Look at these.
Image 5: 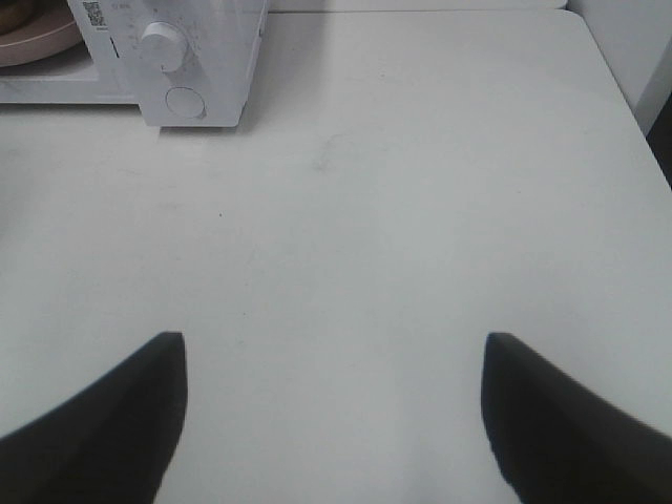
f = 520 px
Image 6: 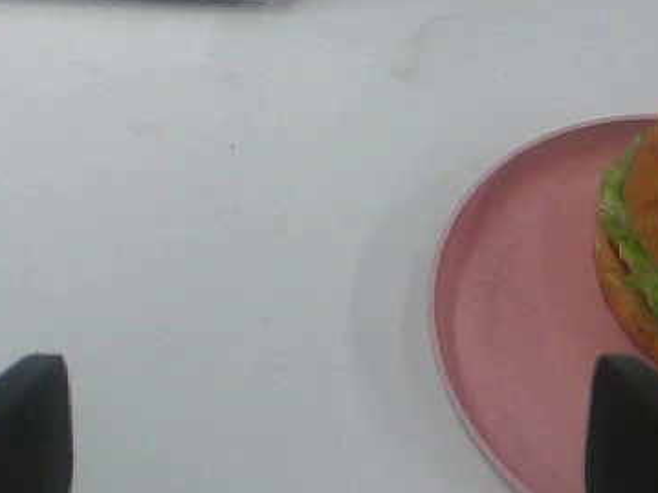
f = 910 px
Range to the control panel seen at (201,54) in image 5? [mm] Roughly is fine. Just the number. 456
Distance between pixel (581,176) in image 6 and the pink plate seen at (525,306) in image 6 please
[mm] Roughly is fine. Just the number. 75
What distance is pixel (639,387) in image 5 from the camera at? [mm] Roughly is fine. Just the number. 352
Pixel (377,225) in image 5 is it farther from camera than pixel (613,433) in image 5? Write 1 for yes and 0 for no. 1
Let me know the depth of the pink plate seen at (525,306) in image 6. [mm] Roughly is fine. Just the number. 396
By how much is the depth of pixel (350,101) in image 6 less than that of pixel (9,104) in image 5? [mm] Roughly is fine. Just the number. 93
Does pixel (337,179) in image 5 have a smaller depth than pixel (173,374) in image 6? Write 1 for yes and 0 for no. 0
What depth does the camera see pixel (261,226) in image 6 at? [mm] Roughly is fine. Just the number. 437
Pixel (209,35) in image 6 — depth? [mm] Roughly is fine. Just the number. 522
